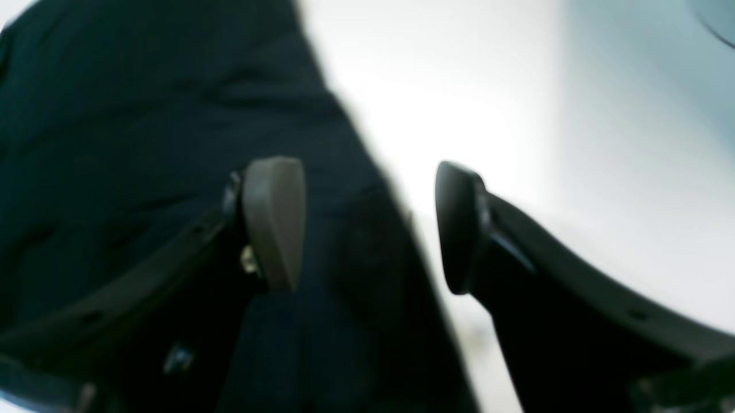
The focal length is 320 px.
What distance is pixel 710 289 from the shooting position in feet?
0.48

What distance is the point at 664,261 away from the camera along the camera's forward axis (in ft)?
0.49

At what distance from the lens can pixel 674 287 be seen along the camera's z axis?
0.15 m

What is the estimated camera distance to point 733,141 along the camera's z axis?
6.21 inches

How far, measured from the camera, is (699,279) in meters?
0.15
